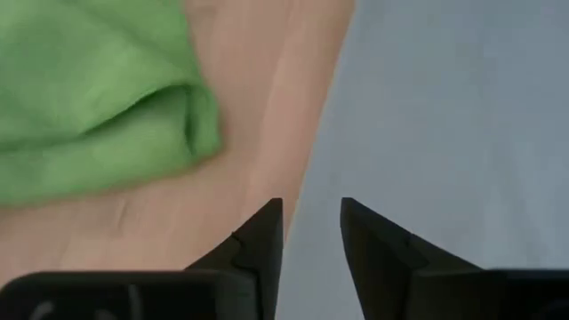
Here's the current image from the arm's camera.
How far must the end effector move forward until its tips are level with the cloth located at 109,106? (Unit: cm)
About 5.2 centimeters, forward only.
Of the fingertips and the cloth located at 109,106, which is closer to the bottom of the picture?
The fingertips are closer to the bottom edge than the cloth located at 109,106.
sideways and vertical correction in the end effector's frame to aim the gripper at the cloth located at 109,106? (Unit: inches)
Go 4.0 inches to the left and 1.3 inches up.
